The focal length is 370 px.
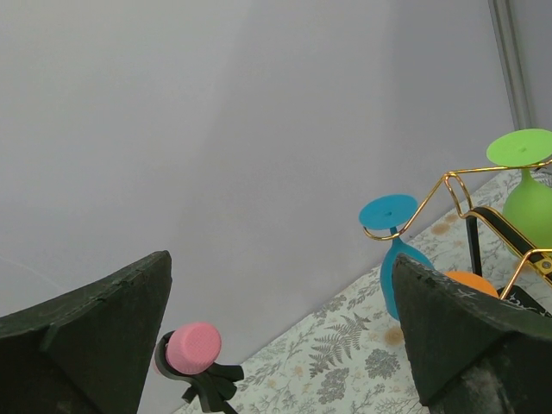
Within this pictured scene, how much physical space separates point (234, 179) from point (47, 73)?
1.032 ft

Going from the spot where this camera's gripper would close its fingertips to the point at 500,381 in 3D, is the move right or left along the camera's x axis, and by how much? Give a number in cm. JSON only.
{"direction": "right", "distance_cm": 4.3}

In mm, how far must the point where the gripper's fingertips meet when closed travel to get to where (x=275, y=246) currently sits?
584

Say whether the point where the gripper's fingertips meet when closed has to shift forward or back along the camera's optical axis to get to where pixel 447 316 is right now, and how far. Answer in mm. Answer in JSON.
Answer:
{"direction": "back", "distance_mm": 54}

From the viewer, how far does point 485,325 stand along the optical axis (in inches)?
3.02

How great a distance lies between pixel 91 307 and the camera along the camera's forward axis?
0.089 meters

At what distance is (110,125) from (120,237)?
183mm

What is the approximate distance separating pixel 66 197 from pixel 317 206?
43.8 centimetres

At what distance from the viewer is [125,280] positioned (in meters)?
0.109

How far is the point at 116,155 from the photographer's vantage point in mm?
584

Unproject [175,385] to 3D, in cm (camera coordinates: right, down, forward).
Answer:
(-20.3, 36.2, 74.7)

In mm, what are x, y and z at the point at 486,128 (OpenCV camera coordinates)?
(484, -179, 836)

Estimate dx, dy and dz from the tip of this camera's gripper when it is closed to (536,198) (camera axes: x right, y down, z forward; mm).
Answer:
(332, -31, 313)

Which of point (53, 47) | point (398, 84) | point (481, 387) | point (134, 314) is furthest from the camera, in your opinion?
point (398, 84)

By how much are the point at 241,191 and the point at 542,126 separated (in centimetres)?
69.5

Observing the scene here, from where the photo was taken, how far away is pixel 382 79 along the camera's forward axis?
709mm

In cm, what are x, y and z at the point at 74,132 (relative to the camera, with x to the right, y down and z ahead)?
(-29.9, -11.1, 55.5)

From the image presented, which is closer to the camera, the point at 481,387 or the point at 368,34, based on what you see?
the point at 481,387

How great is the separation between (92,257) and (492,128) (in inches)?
34.51

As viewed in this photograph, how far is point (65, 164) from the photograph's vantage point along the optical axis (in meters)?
0.563

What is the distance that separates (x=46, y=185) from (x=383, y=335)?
61.4 centimetres

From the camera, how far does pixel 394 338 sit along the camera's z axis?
0.652m

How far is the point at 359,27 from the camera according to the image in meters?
0.664

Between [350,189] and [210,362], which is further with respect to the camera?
[350,189]

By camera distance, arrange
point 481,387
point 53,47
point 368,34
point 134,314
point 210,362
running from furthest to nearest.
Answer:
point 368,34
point 53,47
point 210,362
point 134,314
point 481,387

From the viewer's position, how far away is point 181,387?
0.754 metres

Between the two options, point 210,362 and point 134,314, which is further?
point 210,362
